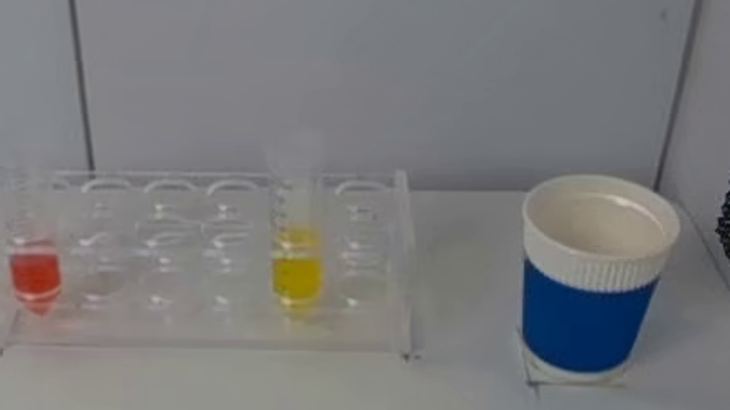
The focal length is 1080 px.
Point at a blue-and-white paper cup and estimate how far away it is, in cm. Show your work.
Location: (603, 226)
Opposite edges: (599, 381), (602, 177)
Size in pixels = √((602 − 599)² + (381 − 177)²) = 204 px
Real size ≈ 10.8 cm
Depth = focal length × real size / size in pixels = 1080 × 10.8 / 204 = 57.2 cm
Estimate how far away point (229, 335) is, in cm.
60.7
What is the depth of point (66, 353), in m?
0.606
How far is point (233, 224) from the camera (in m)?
0.690
